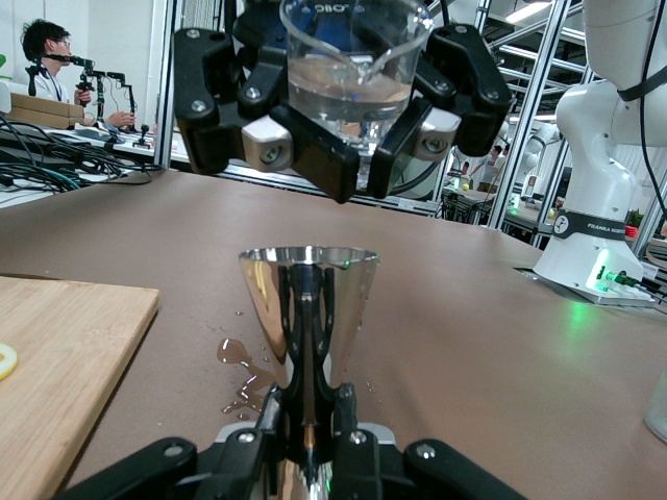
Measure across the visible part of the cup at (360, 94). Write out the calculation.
Real size ≈ 5.5 cm
Edge pixels: (289, 94), (410, 94)
Size in pixels = 410 − 289 = 121 px
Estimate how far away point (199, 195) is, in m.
1.001
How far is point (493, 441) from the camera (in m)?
0.294
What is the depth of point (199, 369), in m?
0.306
